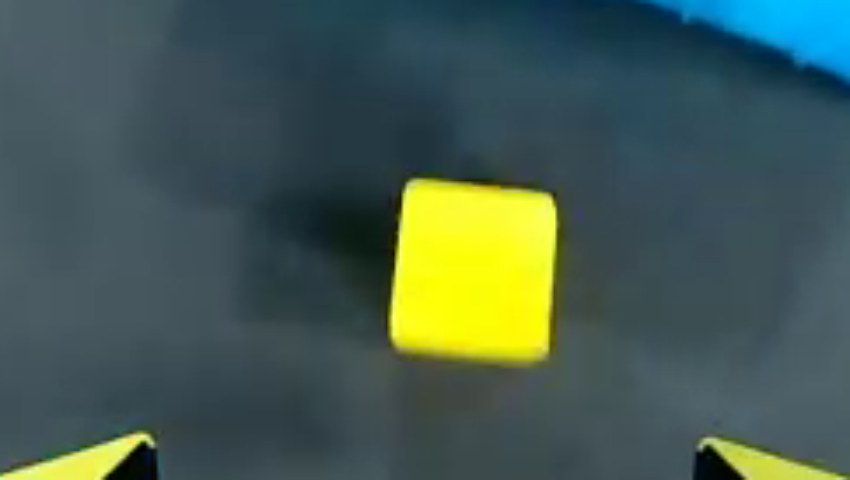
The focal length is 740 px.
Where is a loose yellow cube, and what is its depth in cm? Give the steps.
Pixel: (477, 271)
Opposite edges: (467, 357), (482, 186)
Size in the image = sqrt((482 - 467)^2 + (357 - 186)^2) = 172 px
Physical size: about 3.3 cm
Depth = focal length * physical size / size in the image = 740 * 3.3 / 172 = 14.2 cm
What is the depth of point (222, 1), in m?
0.20
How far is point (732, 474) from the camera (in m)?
0.09
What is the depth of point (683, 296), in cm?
16.9
